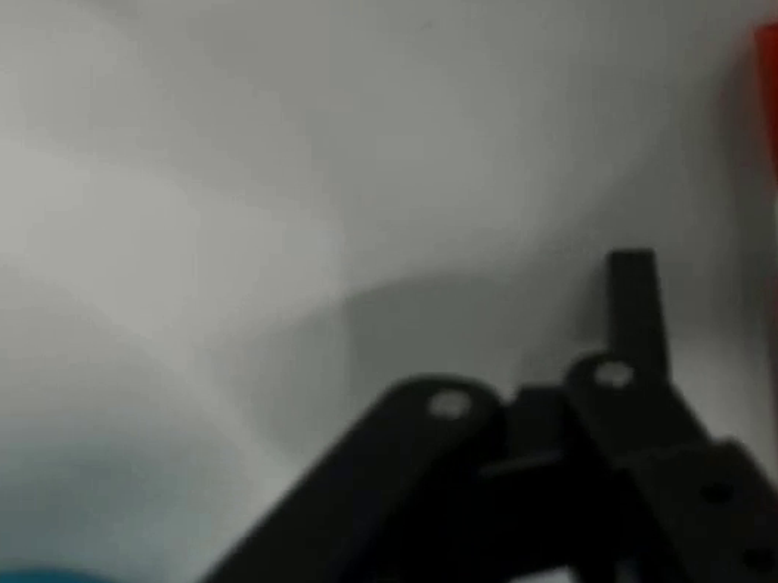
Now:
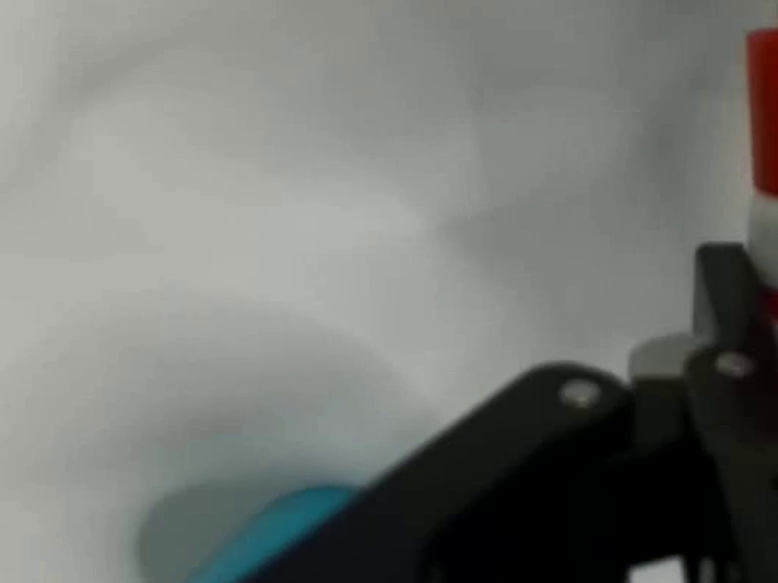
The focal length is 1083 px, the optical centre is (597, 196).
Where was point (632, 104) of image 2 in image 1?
[674, 73]
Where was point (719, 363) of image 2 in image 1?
on the gripper
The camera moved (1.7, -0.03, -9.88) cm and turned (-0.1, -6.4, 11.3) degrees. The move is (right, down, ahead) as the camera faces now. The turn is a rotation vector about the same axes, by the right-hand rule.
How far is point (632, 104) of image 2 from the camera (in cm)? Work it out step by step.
Match in image 1: (674, 73)
Lens distortion: small
With the camera's turn undone = (674, 73) rotated by (0.1, 6.4, -11.3) degrees = (770, 45)
Parallax in x = 770 − 632 = 138 px
Pixels from centre = 770 − 597 = 173 px
Depth = (focal length × move right − pixels from centre × move ahead) ÷ parallax = (1083 × 1.7 − 173 × (-9.88)) ÷ 138 = (1841.1 − (-1709.24)) ÷ 138 = 3550.34 ÷ 138 = 25.7 cm
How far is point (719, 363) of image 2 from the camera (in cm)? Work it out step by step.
Match in image 1: it moves with the camera, so can't triangulate
Estimated depth ≈ 12.8 cm
